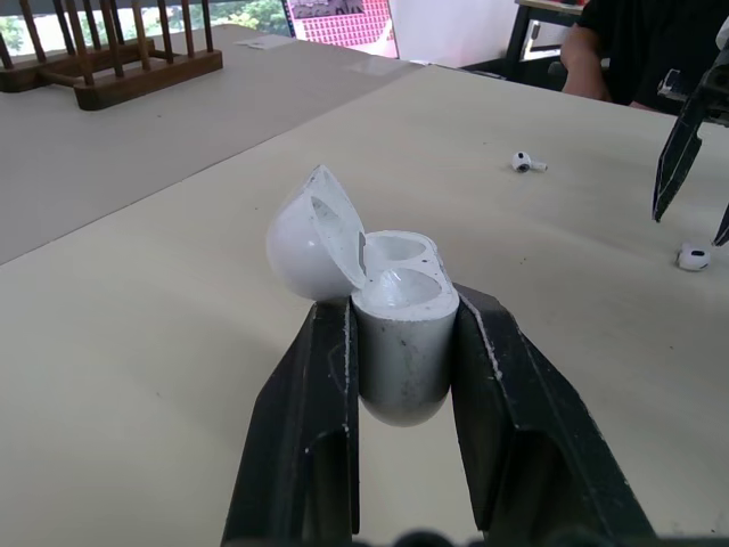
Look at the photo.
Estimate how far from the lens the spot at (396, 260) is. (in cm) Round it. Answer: 11 cm.
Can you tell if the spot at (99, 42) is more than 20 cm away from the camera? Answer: Yes.
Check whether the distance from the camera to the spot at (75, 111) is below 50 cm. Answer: Yes.
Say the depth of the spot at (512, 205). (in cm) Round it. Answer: 31 cm.
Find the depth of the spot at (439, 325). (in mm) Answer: 78 mm.
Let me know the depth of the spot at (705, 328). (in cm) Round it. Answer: 22 cm.
